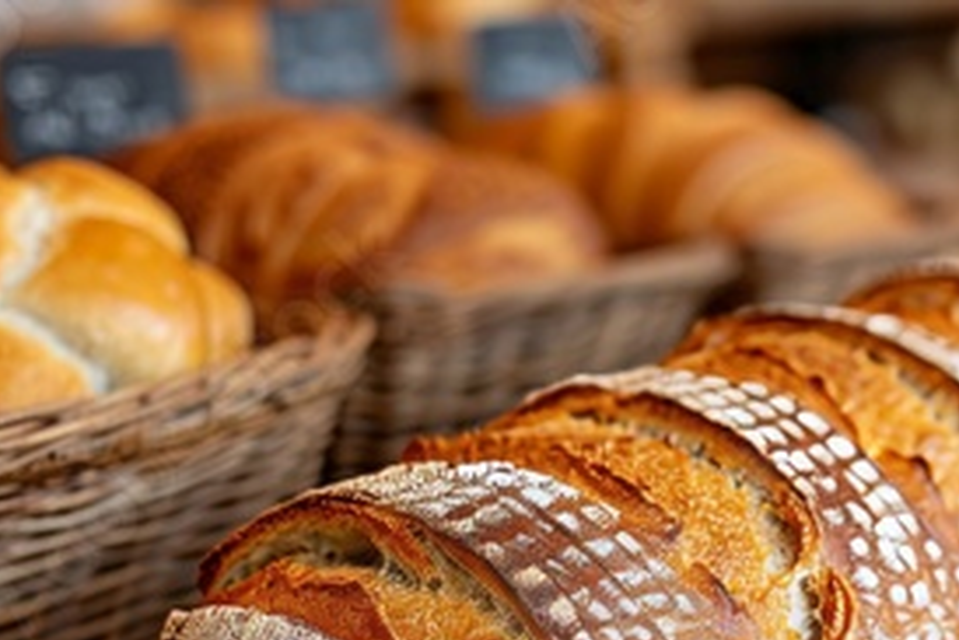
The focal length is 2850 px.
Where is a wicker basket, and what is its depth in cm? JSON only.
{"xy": [512, 344], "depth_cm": 108.6}
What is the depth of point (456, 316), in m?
1.05
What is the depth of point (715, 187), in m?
1.30
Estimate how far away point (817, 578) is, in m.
0.86
